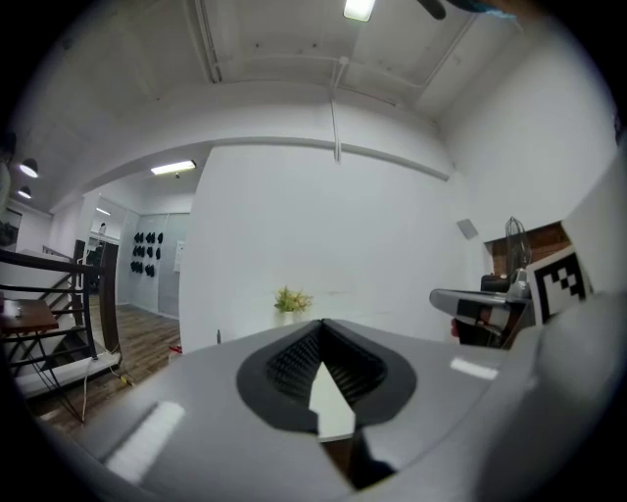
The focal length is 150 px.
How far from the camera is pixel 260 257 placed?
835mm

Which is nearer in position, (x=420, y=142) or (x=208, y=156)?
(x=208, y=156)

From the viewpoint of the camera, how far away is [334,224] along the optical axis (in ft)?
3.028

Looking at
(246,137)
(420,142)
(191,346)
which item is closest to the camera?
(191,346)

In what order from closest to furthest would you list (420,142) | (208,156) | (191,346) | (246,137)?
(191,346) → (246,137) → (208,156) → (420,142)

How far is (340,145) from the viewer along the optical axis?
0.998 meters

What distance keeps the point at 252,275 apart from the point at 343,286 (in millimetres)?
540

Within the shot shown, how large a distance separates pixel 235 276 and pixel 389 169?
1.401 meters

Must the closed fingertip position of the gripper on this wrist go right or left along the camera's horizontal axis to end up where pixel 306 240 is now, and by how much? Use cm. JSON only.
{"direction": "left", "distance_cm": 5.7}

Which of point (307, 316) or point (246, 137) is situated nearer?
point (307, 316)

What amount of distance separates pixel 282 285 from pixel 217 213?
0.633 meters

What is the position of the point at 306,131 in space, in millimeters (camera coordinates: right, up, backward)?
(-64, 932, -983)

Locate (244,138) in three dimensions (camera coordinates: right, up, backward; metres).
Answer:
(-0.546, 0.871, -0.932)

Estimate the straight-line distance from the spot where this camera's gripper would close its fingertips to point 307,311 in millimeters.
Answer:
763

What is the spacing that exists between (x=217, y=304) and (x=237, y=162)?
995 millimetres

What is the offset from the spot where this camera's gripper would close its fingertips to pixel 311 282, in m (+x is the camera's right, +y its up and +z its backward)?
(-0.027, -0.139, -0.732)

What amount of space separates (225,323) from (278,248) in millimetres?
550

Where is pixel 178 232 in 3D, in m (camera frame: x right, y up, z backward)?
(-2.722, 0.341, -2.345)

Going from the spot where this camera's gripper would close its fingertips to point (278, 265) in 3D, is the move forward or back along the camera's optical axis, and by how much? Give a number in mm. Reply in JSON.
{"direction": "forward", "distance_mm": 729}

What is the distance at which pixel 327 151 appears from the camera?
1.031m

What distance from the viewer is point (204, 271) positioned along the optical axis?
0.779 m

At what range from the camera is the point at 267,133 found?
943 mm

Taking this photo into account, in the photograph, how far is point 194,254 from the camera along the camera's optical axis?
0.789 m

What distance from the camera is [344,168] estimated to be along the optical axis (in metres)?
1.017

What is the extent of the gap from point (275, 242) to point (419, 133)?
195.3 centimetres

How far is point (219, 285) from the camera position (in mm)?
776

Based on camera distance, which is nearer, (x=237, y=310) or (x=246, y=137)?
(x=237, y=310)
